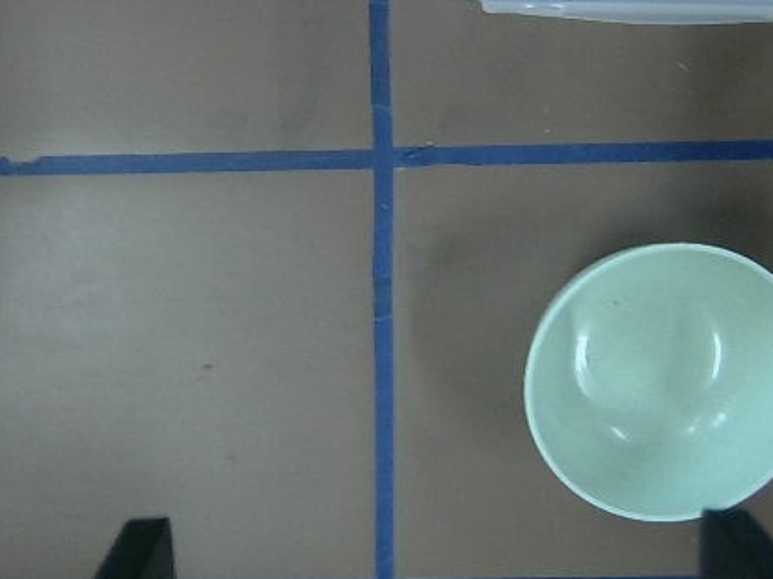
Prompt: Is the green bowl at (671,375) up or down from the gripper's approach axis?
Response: down

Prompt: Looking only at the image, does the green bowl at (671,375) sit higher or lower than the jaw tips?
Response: higher

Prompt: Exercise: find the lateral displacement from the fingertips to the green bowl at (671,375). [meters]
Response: right by 0.145 m

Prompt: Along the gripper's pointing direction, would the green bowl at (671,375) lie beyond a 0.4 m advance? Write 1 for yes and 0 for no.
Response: 0

